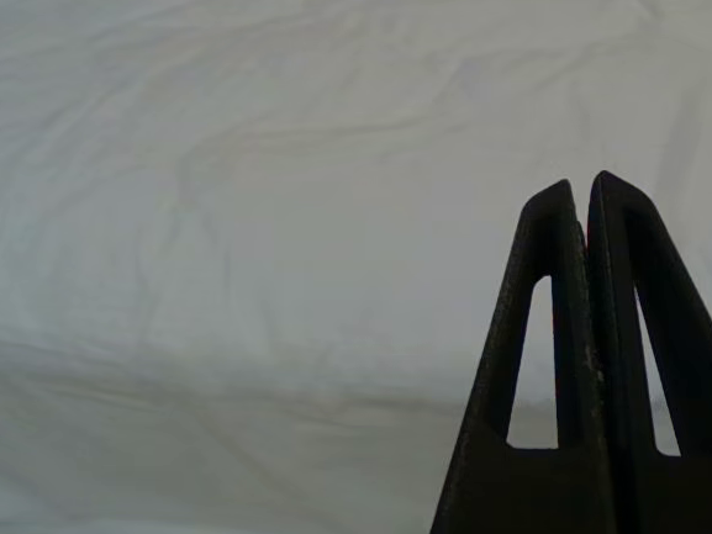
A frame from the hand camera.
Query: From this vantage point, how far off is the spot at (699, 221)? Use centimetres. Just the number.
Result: 45.1
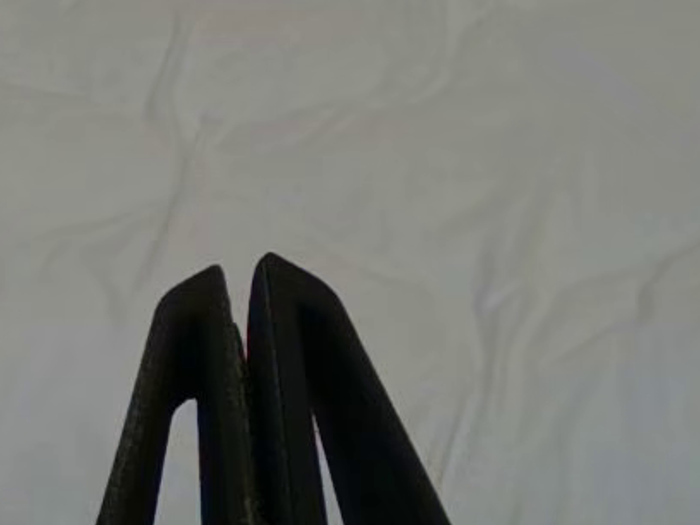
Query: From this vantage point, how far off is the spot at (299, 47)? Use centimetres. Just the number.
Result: 69.2
